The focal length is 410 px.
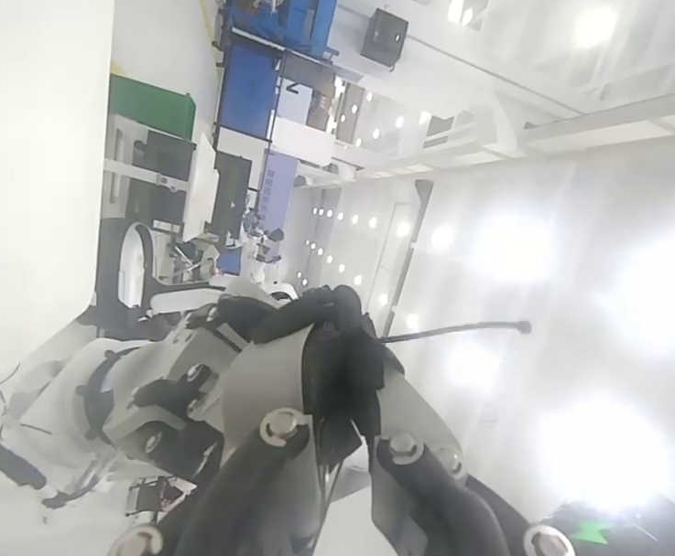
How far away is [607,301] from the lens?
4.317 m

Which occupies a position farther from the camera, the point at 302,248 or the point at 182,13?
the point at 302,248

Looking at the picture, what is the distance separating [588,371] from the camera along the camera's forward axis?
14.015ft

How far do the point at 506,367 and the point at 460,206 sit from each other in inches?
98.86

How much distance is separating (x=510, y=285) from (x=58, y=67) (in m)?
5.543

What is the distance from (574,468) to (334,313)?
204.40 inches

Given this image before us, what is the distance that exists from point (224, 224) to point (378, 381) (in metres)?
3.139

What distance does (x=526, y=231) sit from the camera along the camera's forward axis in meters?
5.391

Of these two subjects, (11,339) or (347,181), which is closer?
(11,339)

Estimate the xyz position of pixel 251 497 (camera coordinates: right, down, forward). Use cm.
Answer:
(-1.7, 4.4, 7.5)

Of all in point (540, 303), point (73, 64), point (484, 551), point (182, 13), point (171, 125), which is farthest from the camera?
point (540, 303)

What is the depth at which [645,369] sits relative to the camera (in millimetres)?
3801

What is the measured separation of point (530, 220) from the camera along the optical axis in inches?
212.07

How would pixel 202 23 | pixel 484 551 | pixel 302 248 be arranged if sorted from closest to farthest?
pixel 484 551 → pixel 202 23 → pixel 302 248

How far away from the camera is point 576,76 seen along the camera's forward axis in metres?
5.110

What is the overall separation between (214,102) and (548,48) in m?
4.099

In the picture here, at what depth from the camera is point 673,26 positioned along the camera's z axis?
435.2 cm

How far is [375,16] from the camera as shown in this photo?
5.164 meters

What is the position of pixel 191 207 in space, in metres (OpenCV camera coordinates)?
(-0.758, -0.340, 2.261)

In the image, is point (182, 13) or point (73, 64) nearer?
point (73, 64)

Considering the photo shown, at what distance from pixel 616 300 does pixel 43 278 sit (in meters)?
4.967

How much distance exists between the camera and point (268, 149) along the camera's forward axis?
20.240 ft

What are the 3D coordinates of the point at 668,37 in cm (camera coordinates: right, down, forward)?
(331.0, -232.2, 438.1)
